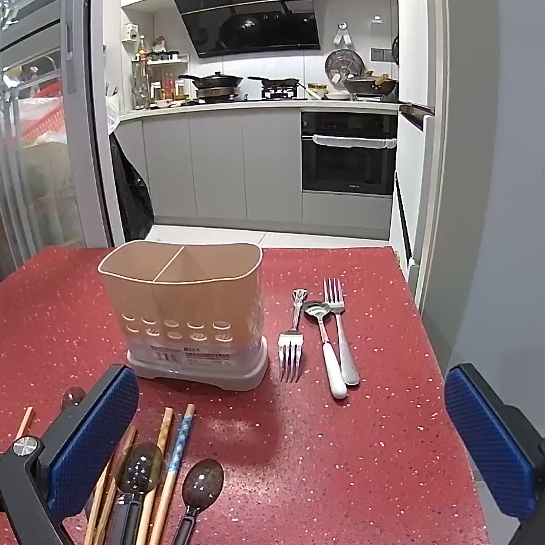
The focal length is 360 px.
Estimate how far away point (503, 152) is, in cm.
40.1
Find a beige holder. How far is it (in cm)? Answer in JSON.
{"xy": [189, 307], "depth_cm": 30.9}
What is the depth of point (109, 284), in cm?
31.1
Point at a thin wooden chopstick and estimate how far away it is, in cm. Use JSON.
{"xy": [166, 419], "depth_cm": 30.7}
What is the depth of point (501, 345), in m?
0.518
